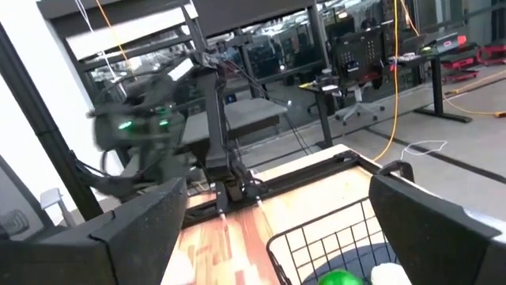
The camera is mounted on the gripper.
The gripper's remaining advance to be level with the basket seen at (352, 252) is 26.6 centimeters.
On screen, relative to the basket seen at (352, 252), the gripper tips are higher.
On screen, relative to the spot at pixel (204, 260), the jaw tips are higher.
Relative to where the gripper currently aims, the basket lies 16.0 centimeters right and 29.3 centimeters down.
